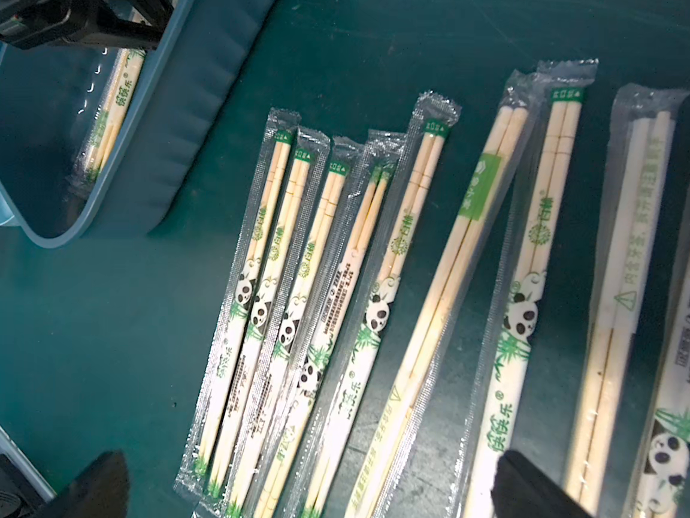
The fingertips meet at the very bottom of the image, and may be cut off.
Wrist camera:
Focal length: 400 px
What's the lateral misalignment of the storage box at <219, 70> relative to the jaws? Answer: Just about 5.1cm left.
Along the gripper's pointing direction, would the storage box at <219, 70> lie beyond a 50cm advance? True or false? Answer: false
